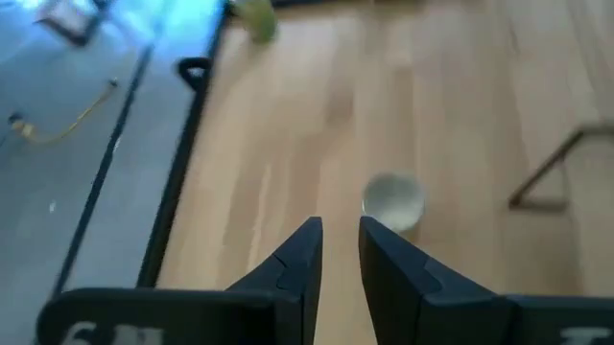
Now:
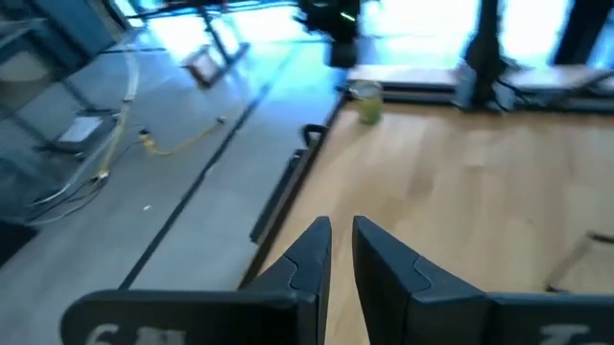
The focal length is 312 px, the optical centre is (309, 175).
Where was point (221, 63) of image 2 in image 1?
[89, 9]
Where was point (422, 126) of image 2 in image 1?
[330, 29]
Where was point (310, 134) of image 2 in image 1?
[190, 72]
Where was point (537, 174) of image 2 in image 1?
[475, 61]
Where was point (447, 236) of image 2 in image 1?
[383, 165]
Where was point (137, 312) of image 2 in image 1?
on the gripper
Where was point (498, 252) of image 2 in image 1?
[446, 171]
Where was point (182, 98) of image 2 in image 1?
[54, 63]
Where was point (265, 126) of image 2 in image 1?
[167, 77]
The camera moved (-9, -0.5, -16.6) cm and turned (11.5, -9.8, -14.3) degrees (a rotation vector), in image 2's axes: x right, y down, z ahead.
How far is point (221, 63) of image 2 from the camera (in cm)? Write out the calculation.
Same point in image 1: (89, 9)
Lens distortion: small
With the camera's turn undone = (89, 9) rotated by (-11.5, 9.8, 14.3) degrees = (207, 58)
Shift in x = 207 - 221 = -14 px
Pixels from centre = 207 - 309 = -102 px
Depth = (focal length * move right - pixels from centre * move ahead) / shift = (312 * (-9) - (-102) * (-16.6)) / (-14) = (-2808 - 1693.2) / (-14) = -4501.2 / (-14) = 321.5 cm
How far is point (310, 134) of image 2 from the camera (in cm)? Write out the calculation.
Same point in image 1: (190, 72)
Lens distortion: small
With the camera's turn undone = (190, 72) rotated by (-11.5, 9.8, 14.3) degrees = (270, 123)
Shift in x = 270 - 310 = -40 px
Pixels from centre = 270 - 309 = -39 px
Depth = (focal length * move right - pixels from centre * move ahead) / shift = (312 * (-9) - (-39) * (-16.6)) / (-40) = (-2808 - 647.4) / (-40) = -3455.4 / (-40) = 86.4 cm
